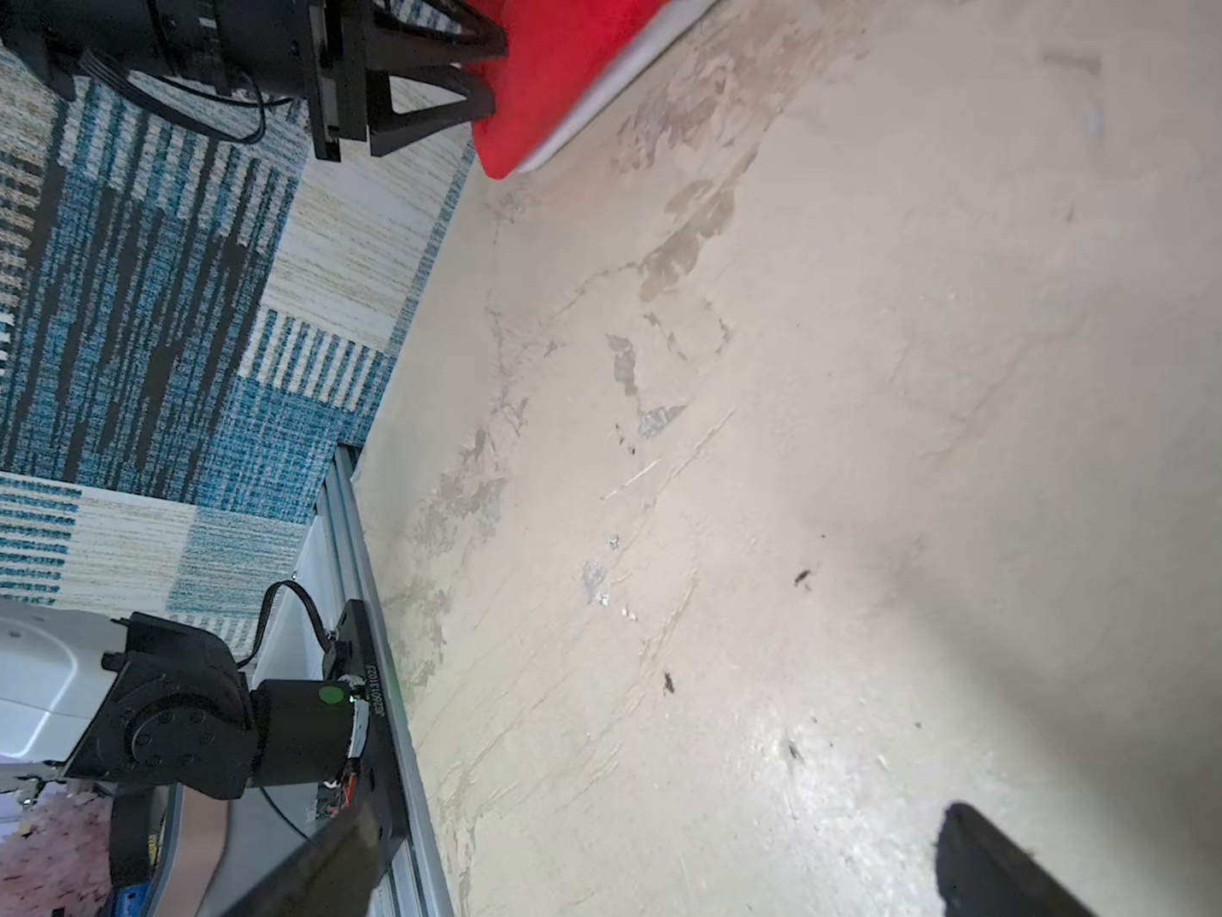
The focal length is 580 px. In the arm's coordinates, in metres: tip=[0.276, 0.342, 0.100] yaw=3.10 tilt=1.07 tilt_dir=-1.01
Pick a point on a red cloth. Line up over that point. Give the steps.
Red cloth: at (566, 37)
Where the gripper would land: (879, 793)
Error right in the picture ≈ -0.092 m
Error up in the picture ≈ 0.317 m
Picture right, in the arm's axes = (cos(yaw), sin(yaw)) = (cos(3.10), sin(3.10)) = (-0.999, 0.042)
Picture up, in the arm's axes = (-sin(yaw), cos(yaw)) = (-0.042, -0.999)
Move = error right × picture right + error up × picture up = -0.092 × (-0.999, 0.042) + 0.317 × (-0.042, -0.999) = (0.079, -0.321) m
Goal = tip + move = (0.276, 0.342) + (0.079, -0.321) = (0.355, 0.021) m
Length of the move = √(0.079² + (-0.321)²) = 0.331 m
Lined up before moving (within 0.02 m)? 0.331 ≥ 0.02, so no
